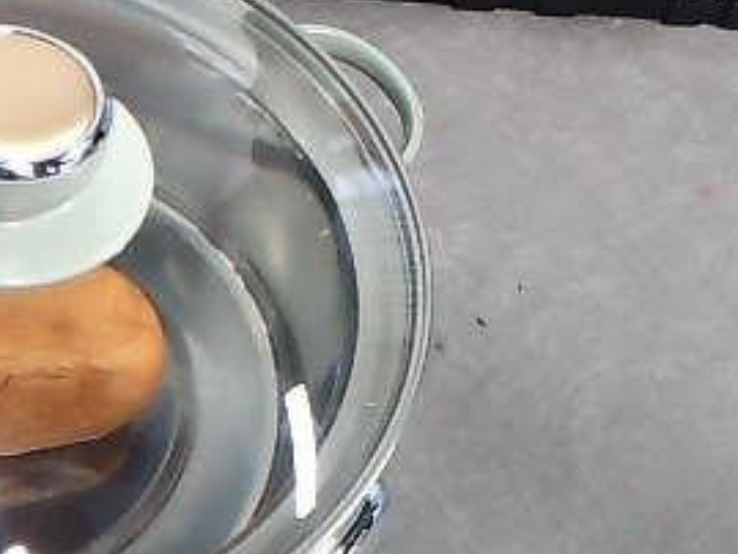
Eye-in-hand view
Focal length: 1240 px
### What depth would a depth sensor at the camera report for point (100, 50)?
42.5 centimetres

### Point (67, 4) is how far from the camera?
41.4 centimetres

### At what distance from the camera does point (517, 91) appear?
62.9 centimetres

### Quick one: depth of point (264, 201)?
43.9 centimetres

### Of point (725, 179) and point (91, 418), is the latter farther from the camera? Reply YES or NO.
NO

